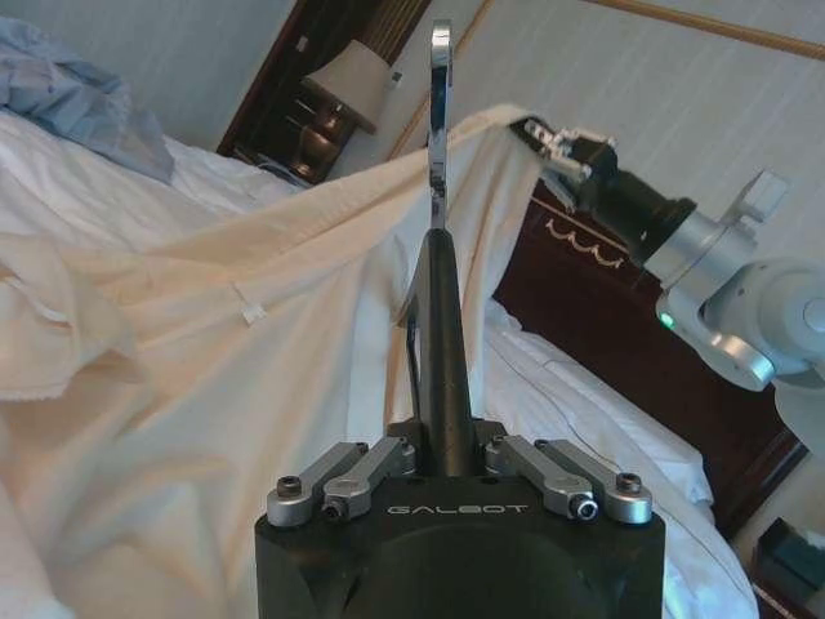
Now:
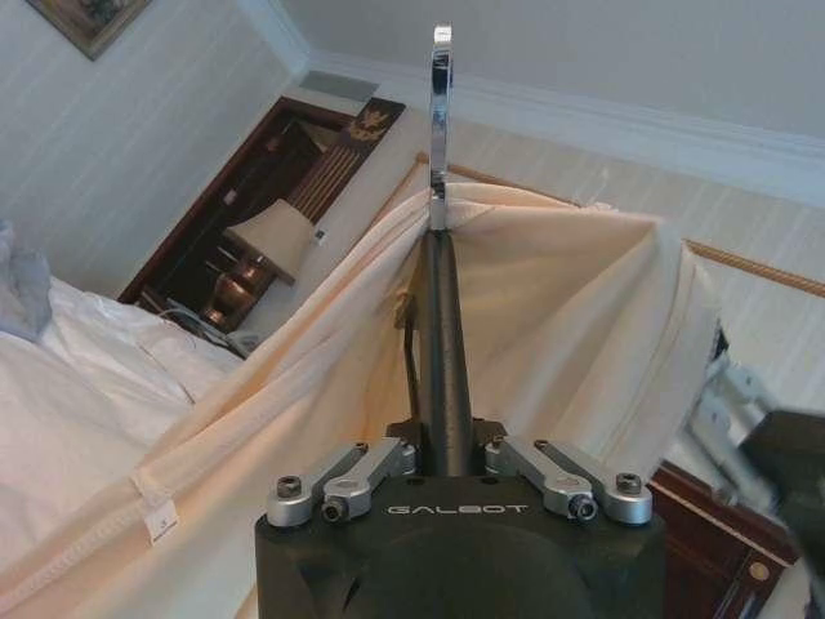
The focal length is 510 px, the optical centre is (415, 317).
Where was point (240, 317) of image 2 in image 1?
[326, 168]
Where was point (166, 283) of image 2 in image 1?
[253, 141]
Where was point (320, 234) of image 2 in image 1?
[397, 76]
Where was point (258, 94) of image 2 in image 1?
out of view
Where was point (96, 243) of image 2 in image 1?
[184, 104]
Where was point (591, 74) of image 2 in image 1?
out of view
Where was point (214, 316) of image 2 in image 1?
[302, 169]
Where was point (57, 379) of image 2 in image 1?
[194, 213]
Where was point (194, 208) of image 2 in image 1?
[268, 59]
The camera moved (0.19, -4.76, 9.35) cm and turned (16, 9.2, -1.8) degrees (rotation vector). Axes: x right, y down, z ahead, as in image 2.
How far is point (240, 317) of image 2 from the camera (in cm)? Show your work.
Same point in image 1: (326, 168)
Lens distortion: small
Corrected for the turn = (326, 168) rotated by (-16, -9.2, 1.8) degrees = (246, 308)
Parallax in y = 308 - 317 = -9 px, too small to triangulate
Estimated depth ≈ 268.3 cm
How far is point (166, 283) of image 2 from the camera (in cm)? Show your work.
Same point in image 1: (253, 141)
Lens distortion: small
Corrected for the turn = (253, 141) rotated by (-16, -9.2, 1.8) degrees = (173, 278)
Parallax in x = 173 - 166 = 7 px, too small to triangulate
Estimated depth ≈ 350.2 cm
